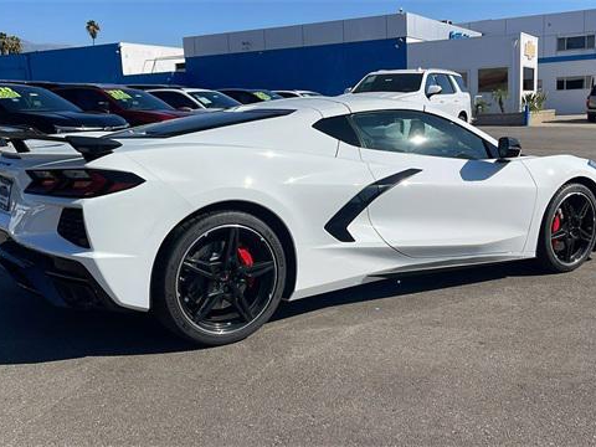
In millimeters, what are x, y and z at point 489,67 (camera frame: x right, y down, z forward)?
(9182, -7456, 30946)

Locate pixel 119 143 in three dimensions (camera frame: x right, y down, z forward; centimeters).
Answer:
(-95, -43, 347)

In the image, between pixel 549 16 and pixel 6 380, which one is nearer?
pixel 6 380

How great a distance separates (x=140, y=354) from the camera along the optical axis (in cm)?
353

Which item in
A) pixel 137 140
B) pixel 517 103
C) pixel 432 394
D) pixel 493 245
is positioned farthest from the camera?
pixel 517 103

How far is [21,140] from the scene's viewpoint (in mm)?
3960

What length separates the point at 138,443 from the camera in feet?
8.70

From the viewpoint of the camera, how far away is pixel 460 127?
182 inches

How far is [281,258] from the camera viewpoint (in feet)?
12.1

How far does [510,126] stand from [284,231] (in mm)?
25545

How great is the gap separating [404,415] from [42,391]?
1.71 meters

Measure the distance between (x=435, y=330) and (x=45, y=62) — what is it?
45462 millimetres

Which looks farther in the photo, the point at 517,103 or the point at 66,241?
the point at 517,103

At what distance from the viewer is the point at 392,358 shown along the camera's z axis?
3.43m

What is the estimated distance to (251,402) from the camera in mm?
2970

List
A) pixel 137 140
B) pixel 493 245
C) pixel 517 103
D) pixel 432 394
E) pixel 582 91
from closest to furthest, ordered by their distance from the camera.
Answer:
pixel 432 394
pixel 137 140
pixel 493 245
pixel 517 103
pixel 582 91

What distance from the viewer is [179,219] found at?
3.34 meters

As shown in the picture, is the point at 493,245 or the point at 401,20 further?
the point at 401,20

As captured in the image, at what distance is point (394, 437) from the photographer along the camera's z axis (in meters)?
2.66

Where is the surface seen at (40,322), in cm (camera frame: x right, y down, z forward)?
(-159, 61, 402)

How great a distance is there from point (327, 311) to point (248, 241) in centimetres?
87

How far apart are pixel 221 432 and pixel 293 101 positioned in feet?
8.43

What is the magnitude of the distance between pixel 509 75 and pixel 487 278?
28.2 metres
